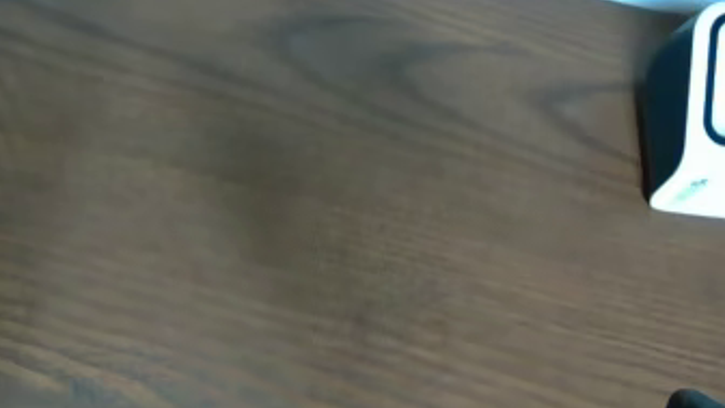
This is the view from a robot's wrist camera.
[request] How far into the scene is pixel (223, 165), counting from the camera, in meters? Round it. Just the number.
[reply] 0.45
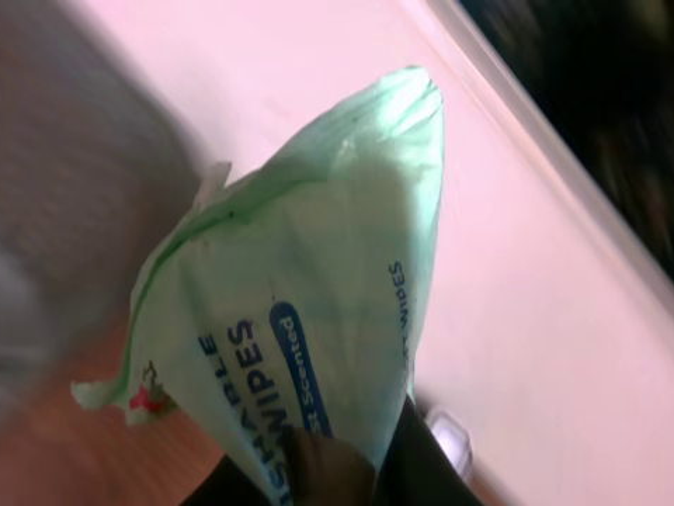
[request] How far into the scene is pixel (464, 415), counting from the camera, in meters? Round it. Just the number.
[reply] 0.69
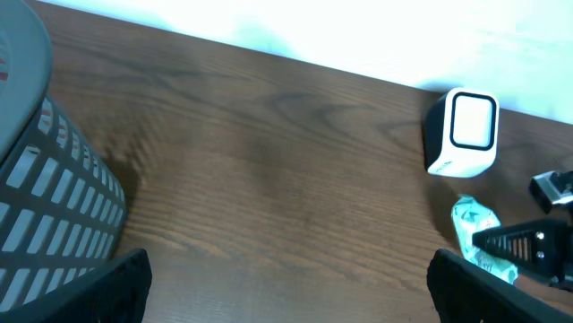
[request] How far into the scene is pixel (255, 180), counting from the camera, in meters? Round it. Just the number.
[reply] 0.44
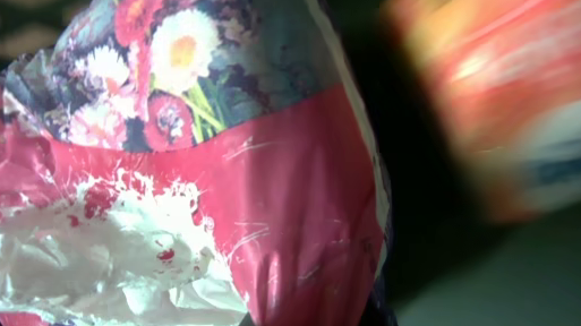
[request] How far into the scene is pixel (496, 219), counting from the camera, in meters? Round it. Just the number.
[reply] 0.14
